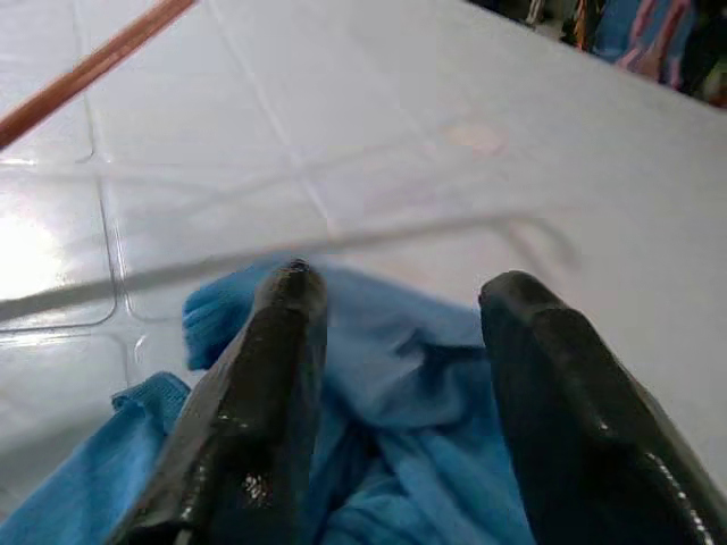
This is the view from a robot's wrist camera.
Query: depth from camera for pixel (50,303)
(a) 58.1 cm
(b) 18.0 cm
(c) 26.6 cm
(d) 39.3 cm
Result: (b) 18.0 cm
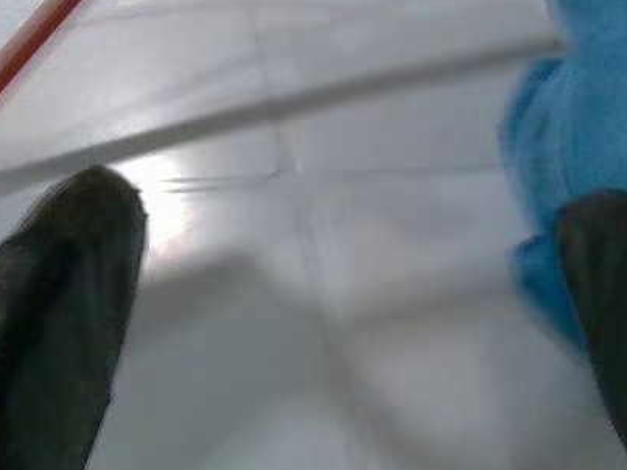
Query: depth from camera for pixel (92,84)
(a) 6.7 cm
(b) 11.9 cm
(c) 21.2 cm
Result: (c) 21.2 cm
